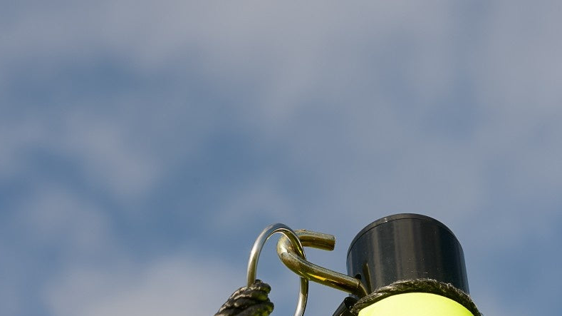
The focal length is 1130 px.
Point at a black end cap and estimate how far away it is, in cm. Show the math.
Location: (407, 252)
Edge pixels: (348, 251), (461, 254)
Span in pixels = √((461 − 348)² + (254 − 251)²) = 113 px
Real span ≈ 5.0 cm
Distance from the camera = focal length × real span / span in pixels = 1130 × 5.0 / 113 = 50.0 cm
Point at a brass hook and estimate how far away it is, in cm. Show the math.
Location: (313, 269)
Edge pixels: (281, 237), (365, 295)
Span in pixels = √((365 − 281)² + (295 − 237)²) = 102 px
Real span ≈ 4.5 cm
Distance from the camera = focal length × real span / span in pixels = 1130 × 4.5 / 102 = 49.9 cm
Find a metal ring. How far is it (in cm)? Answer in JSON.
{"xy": [302, 279], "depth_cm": 50.2}
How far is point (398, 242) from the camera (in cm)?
49.7
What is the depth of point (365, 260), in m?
0.505
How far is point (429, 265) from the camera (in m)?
0.488
